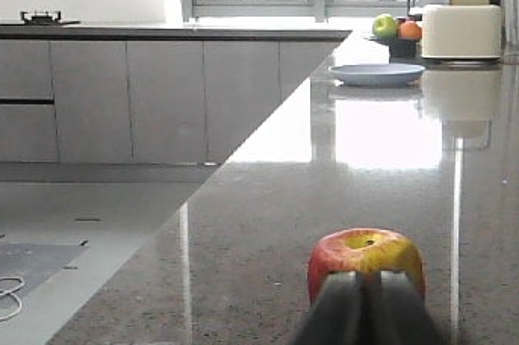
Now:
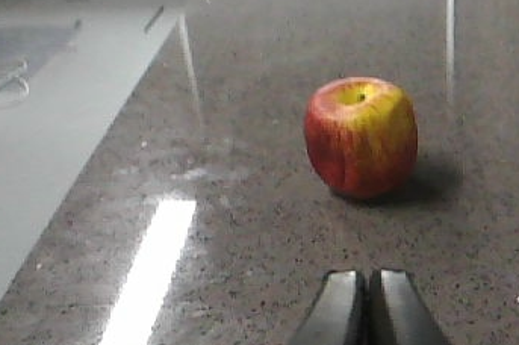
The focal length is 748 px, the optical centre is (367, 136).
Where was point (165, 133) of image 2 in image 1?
[163, 289]
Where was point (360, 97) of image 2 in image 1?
[368, 242]
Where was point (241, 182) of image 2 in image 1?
[236, 335]
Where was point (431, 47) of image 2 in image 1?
[440, 231]
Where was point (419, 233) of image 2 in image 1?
out of view
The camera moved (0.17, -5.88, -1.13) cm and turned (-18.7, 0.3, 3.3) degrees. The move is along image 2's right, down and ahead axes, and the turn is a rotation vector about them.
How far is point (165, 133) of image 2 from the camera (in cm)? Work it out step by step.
In image 1: (163, 289)
Lens distortion: small
Without the rotation = (163, 289) rotated by (18.7, -0.3, -3.3) degrees = (164, 54)
Disparity in y = 54 - 133 = -79 px
Pixels from centre = 54 - 136 = -82 px
Depth = (focal length · move down - pixels from centre · move ahead) / disparity = (748 · (-5.88) - (-82) · (-1.13)) / (-79) = (-4398.24 - 92.66) / (-79) = -4490.9 / (-79) = 56.8 cm
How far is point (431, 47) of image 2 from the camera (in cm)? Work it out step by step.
In image 1: (440, 231)
Lens distortion: small
Without the rotation = (440, 231) rotated by (18.7, -0.3, -3.3) degrees = (435, -20)
Disparity in y = -20 - 47 = -67 px
Pixels from centre = -20 - 136 = -156 px
Depth = (focal length · move down - pixels from centre · move ahead) / disparity = (748 · (-5.88) - (-156) · (-1.13)) / (-67) = (-4398.24 - 176.28) / (-67) = -4574.52 / (-67) = 68.3 cm
